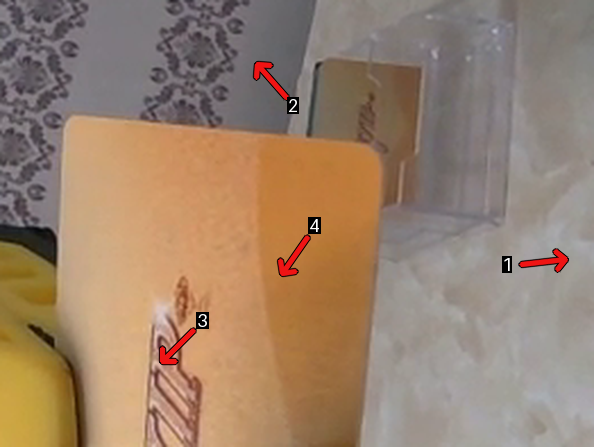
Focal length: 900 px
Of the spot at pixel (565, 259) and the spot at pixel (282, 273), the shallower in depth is the spot at pixel (282, 273).
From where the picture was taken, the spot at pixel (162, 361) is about 10.7 cm away.
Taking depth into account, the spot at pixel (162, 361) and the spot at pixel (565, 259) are 29.6 cm apart.
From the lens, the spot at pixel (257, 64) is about 78.0 cm away.
